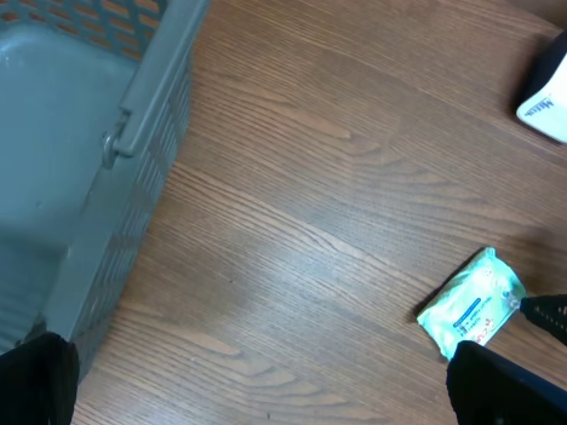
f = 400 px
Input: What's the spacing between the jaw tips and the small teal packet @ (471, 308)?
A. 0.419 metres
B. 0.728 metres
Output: A
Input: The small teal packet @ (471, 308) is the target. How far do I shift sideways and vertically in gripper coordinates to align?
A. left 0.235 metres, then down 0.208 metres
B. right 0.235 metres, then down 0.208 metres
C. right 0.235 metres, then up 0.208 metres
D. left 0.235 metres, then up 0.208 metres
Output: B
